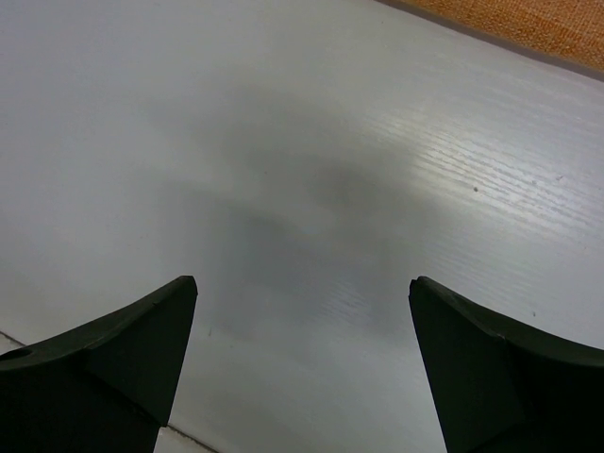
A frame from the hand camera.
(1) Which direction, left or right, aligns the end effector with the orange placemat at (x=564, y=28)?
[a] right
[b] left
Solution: a
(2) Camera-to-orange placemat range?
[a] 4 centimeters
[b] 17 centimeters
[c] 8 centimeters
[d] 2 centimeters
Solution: b
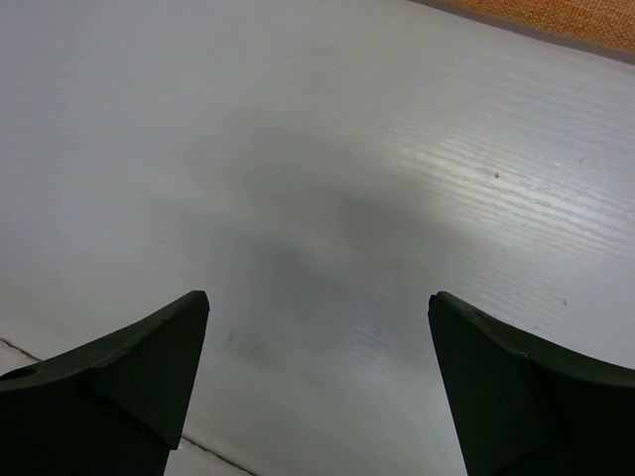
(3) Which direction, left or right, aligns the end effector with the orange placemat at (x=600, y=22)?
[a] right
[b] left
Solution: a
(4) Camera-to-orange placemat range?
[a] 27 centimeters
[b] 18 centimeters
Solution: b
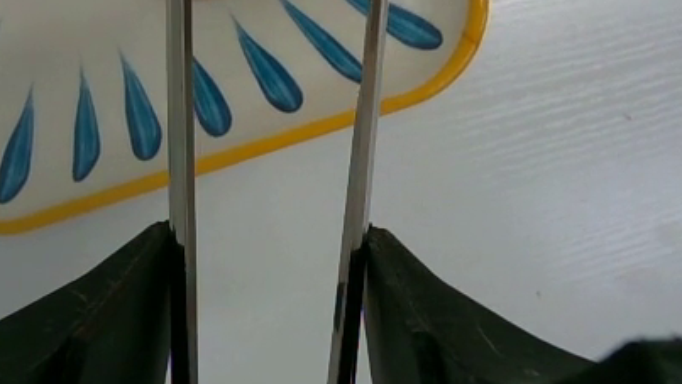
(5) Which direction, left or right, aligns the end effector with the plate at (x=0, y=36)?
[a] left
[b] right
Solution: a
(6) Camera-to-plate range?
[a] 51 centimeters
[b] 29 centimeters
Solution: b
